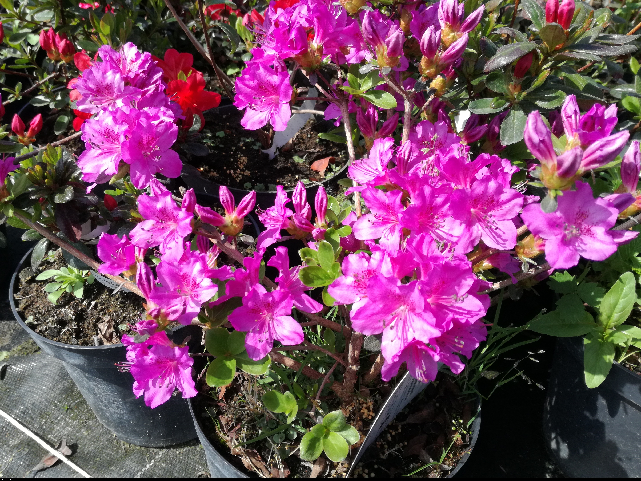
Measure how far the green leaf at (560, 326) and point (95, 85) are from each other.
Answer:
Around 39.4 cm.
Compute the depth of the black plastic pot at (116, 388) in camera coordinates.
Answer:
Around 56.5 cm.
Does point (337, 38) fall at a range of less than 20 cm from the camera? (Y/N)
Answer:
N.
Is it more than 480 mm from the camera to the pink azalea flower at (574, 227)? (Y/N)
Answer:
N.
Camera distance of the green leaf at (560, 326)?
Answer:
Around 50.2 cm.
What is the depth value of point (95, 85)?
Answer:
Around 44.9 cm.
